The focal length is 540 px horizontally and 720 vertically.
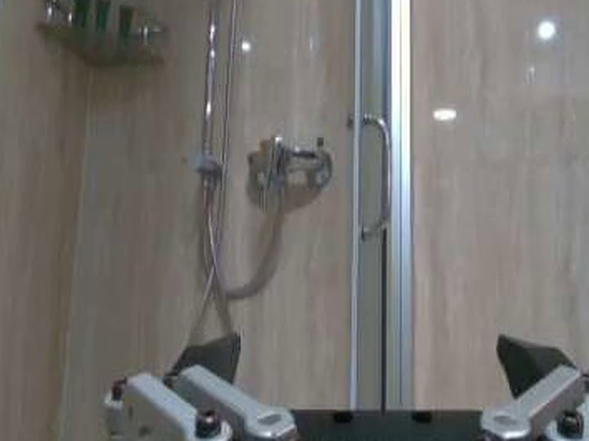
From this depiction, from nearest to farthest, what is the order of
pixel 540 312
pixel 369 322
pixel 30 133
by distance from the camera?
pixel 369 322 → pixel 540 312 → pixel 30 133

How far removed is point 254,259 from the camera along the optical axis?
1348 mm

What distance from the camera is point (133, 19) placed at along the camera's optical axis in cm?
145.7

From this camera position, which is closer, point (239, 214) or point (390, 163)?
point (390, 163)

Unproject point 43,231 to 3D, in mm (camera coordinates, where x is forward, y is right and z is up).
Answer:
(1393, -610, -16)

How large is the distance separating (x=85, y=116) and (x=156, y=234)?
1.073ft

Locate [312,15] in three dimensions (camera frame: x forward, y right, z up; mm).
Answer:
(1380, 51, 400)

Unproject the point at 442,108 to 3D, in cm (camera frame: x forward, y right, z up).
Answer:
(123.9, 35.1, 19.9)

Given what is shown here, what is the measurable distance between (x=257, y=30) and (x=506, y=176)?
0.689 metres

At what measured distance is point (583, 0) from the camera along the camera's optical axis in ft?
3.828

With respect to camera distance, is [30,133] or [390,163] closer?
[390,163]

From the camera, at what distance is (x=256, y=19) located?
142.0 cm

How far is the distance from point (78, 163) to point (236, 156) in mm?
441

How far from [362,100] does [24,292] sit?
92.3 cm

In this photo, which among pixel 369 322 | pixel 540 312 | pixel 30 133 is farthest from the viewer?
pixel 30 133

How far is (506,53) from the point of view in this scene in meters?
1.206

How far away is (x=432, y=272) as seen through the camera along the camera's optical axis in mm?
1211

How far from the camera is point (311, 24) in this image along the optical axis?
137.9 centimetres

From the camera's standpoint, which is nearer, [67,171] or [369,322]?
[369,322]

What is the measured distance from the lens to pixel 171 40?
148.2cm

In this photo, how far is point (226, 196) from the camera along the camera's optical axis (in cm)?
139.0

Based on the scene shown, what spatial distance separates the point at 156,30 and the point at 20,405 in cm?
77.3

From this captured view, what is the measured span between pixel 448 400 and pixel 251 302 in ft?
1.608
